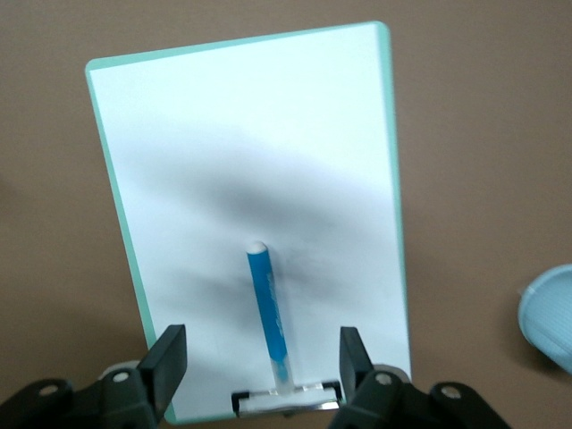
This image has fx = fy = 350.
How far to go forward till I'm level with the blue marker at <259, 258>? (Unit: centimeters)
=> Looks like 10.6cm.
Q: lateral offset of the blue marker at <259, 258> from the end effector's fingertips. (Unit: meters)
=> From here, 0.010m left.
